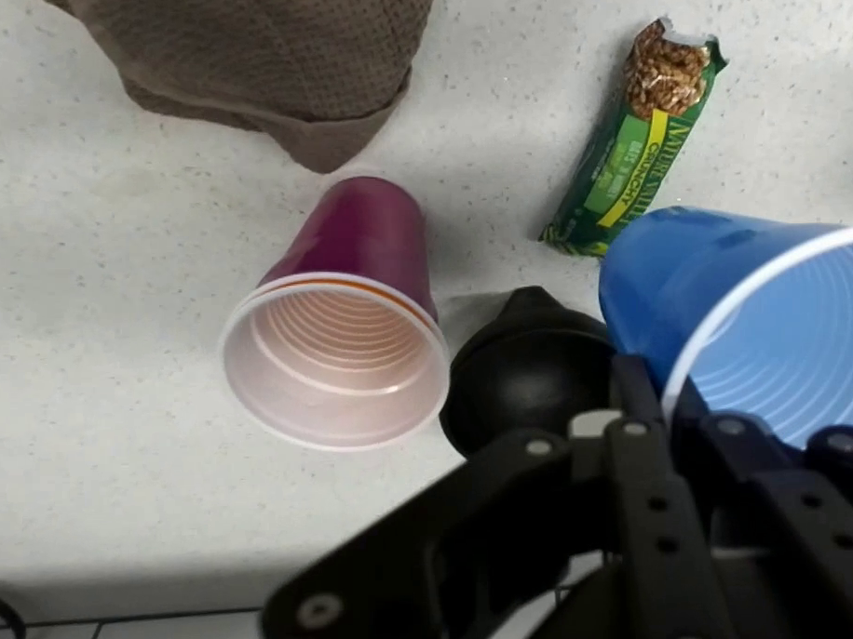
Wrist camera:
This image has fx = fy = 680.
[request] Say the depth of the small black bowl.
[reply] approx. 416 mm
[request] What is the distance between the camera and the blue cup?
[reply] approx. 160 mm
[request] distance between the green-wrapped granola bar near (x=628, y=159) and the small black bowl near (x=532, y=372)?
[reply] approx. 143 mm
